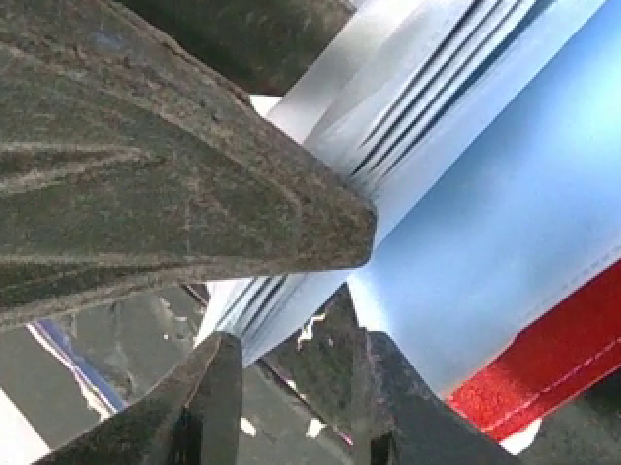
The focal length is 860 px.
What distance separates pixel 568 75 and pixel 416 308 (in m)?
0.044

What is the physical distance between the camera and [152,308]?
0.854 feet

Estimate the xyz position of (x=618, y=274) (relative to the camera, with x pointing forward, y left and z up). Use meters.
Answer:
(0.128, -0.047, -0.006)

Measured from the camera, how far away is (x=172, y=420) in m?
0.098

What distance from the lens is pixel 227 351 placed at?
0.438ft

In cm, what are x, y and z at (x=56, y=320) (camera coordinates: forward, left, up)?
(29.8, 8.8, -3.1)

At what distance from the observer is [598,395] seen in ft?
0.531

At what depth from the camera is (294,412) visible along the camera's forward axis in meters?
0.229

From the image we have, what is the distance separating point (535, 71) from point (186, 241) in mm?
51

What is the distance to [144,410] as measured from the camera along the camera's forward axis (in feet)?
0.340

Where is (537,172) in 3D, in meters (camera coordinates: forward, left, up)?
(0.123, -0.033, 0.009)

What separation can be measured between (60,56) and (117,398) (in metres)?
0.214

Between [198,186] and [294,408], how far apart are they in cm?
13.1

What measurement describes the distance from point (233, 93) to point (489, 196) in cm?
4.5

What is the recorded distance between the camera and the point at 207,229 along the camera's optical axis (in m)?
0.115

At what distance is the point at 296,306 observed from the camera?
0.148 metres

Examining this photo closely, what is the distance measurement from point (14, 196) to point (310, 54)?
2.13 inches

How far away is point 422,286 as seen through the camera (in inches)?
5.39
